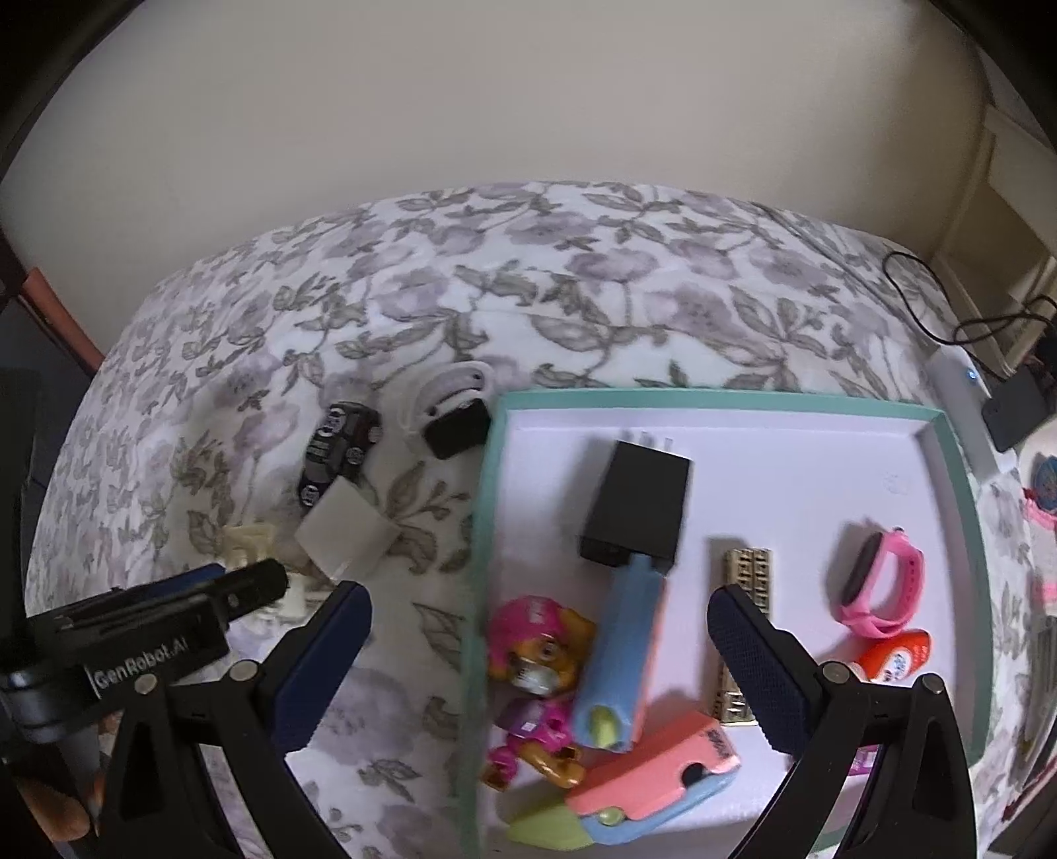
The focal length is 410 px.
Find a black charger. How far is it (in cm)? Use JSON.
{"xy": [638, 509], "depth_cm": 16.5}
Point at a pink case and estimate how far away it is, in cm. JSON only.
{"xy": [655, 774], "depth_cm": 12.1}
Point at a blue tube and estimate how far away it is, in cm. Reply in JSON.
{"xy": [621, 648], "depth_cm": 12.0}
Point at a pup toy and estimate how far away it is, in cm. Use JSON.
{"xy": [536, 648], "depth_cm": 13.8}
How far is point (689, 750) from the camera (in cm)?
12.3
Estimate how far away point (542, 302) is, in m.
0.265
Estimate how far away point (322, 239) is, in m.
0.368
